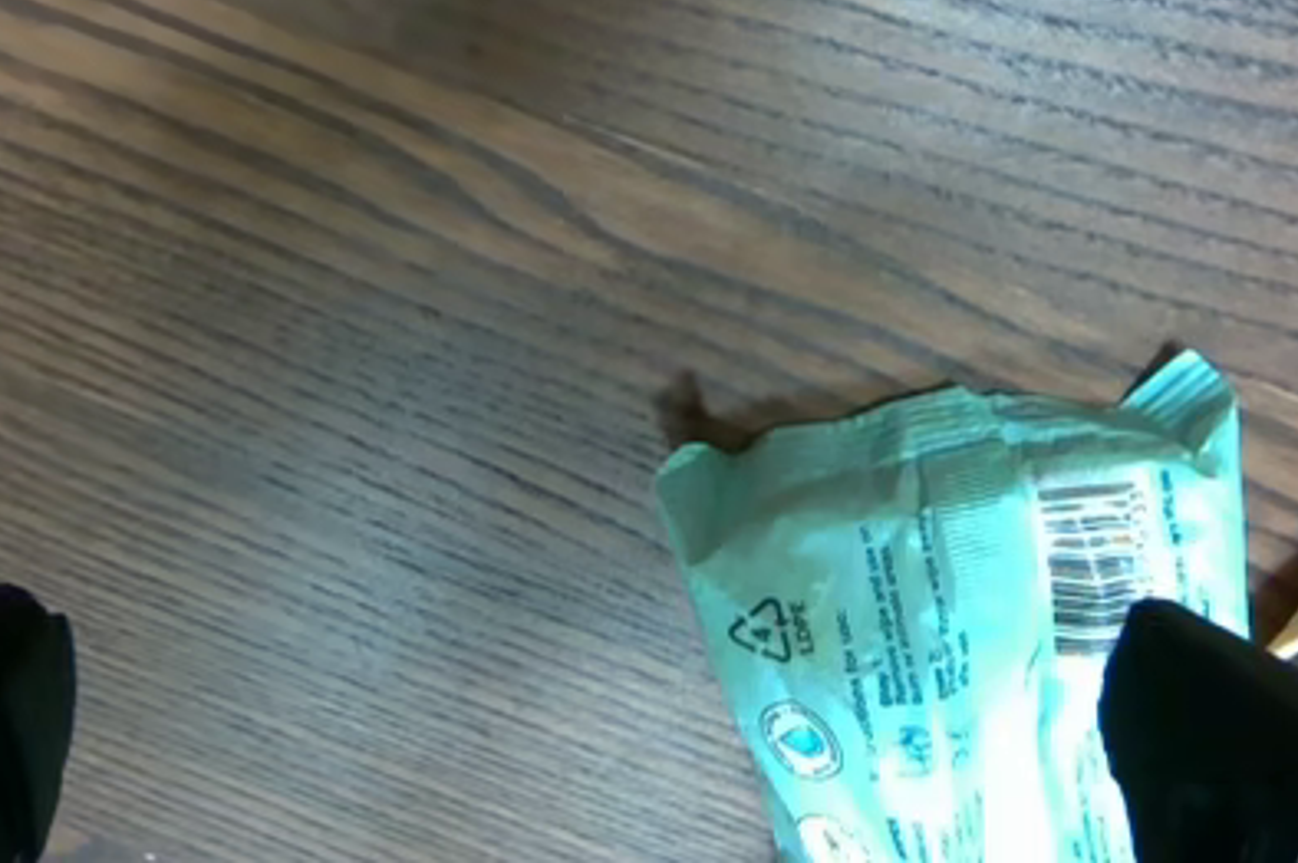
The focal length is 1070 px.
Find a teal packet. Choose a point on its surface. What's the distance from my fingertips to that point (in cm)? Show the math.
Where the fingertips would meet: at (555, 651), depth: about 9.5 cm
Teal packet: at (927, 545), depth: about 14.6 cm
Forward = object depth - fingertip depth = 14.6 - 9.5 = 5.1 cm
Right of the fingertips: about 5.0 cm
Down from the fingertips: about 0.4 cm
Straight-line distance = sqrt(forward^2 + right^2 + down^2) = sqrt(5.1^2 + 5.0^2 + 0.4^2) = 7.2 cm
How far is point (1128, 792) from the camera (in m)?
0.092
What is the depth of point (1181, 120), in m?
0.146
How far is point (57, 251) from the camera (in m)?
0.172
